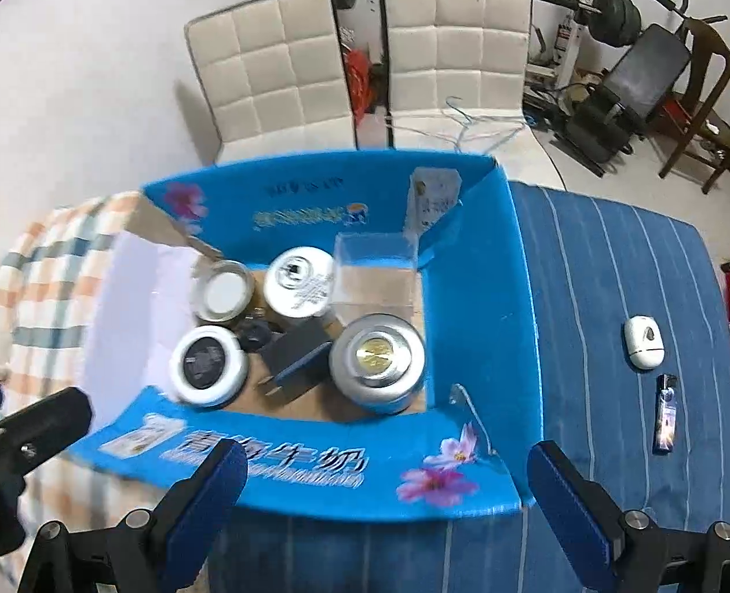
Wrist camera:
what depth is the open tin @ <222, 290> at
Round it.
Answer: 13 inches
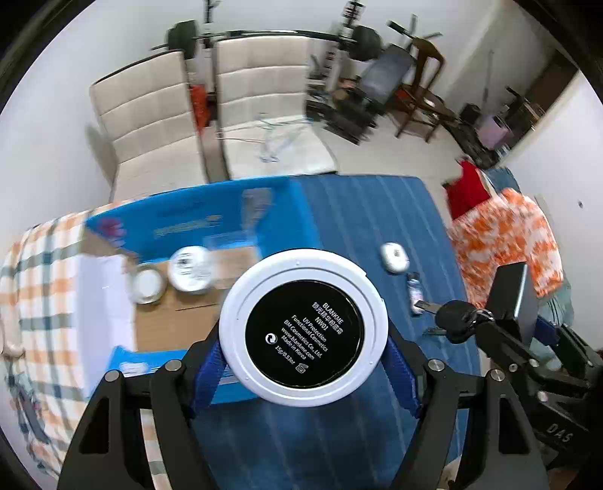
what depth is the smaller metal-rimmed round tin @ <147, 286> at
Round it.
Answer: 11 inches
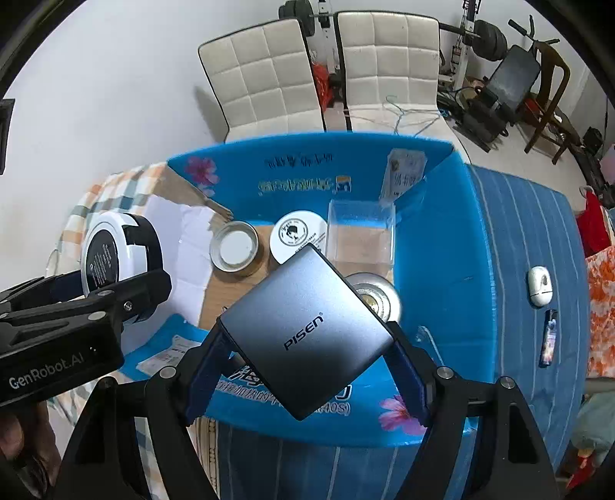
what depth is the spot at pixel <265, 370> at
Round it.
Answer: 3 inches
